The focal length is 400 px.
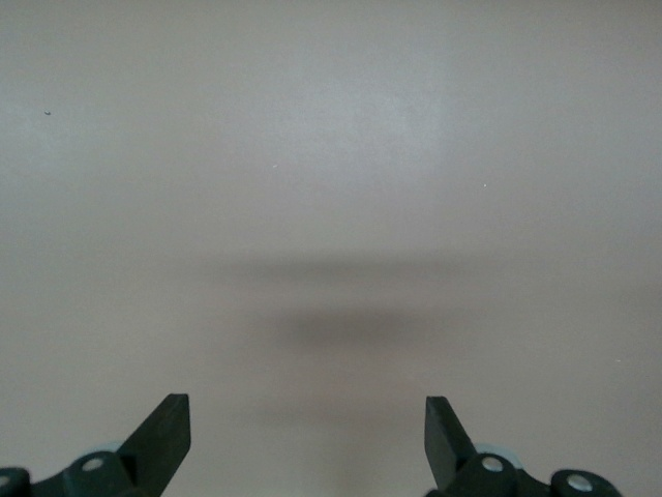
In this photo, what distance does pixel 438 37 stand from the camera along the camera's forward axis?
0.48 m

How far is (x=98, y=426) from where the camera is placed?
609 millimetres

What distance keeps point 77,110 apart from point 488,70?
0.53 metres

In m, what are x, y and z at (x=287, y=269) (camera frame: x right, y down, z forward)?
(-0.064, 0.023, 0.549)

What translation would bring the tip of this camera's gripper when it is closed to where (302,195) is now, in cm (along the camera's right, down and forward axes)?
(-3.1, -13.8, 36.5)

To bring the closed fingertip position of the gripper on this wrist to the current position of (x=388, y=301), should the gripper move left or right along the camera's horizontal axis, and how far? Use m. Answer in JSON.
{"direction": "right", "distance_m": 0.084}

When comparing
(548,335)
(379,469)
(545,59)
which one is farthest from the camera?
(379,469)

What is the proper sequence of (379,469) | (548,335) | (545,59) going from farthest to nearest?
(379,469), (548,335), (545,59)

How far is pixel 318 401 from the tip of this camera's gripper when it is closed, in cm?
44.5

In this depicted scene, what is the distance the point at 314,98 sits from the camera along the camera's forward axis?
1.657 ft

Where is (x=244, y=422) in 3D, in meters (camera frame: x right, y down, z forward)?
(-0.133, 0.253, 0.594)

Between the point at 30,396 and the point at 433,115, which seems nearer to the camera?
the point at 433,115

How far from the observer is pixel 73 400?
0.60 metres

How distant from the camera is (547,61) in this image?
0.48 metres

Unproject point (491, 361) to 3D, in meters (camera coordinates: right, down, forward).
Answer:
(0.220, 0.152, 0.558)

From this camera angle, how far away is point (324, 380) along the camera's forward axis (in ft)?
1.89

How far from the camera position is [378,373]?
570 millimetres

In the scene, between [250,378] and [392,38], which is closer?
[392,38]

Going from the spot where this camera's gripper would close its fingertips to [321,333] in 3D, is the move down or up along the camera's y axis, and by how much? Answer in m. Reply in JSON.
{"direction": "down", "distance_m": 0.051}

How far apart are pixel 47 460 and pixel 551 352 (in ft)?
2.56

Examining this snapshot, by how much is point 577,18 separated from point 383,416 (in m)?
0.57

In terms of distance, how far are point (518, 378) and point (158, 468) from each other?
547 millimetres

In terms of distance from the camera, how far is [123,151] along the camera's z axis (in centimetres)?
53.1

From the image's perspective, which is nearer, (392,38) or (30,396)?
(392,38)

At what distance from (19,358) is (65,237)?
20.7 cm

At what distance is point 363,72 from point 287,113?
10.8cm

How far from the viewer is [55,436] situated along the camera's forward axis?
616 mm
